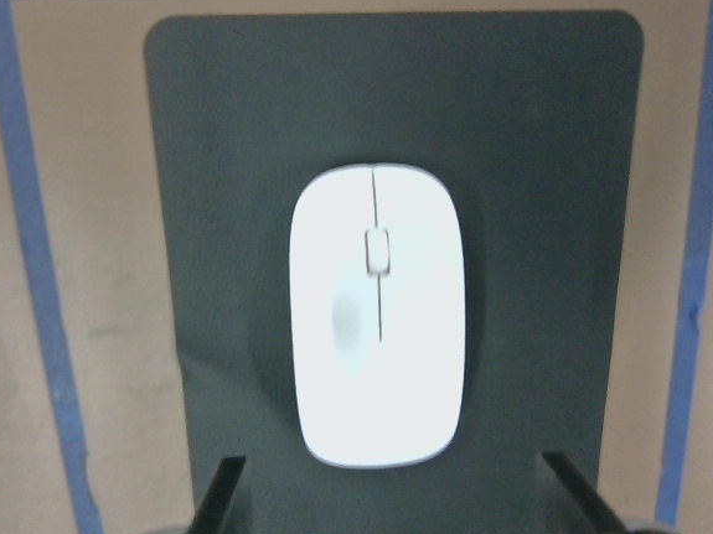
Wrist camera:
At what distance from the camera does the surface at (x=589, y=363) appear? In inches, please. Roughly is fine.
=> About 9 inches.
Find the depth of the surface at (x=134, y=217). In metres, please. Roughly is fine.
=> Roughly 0.20 metres.
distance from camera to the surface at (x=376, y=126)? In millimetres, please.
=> 197 millimetres.
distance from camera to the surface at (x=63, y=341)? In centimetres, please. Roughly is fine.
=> Estimated at 21 centimetres.
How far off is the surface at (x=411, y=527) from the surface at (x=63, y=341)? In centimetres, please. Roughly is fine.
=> My estimate is 16 centimetres.
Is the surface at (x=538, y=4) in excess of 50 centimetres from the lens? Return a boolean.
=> false
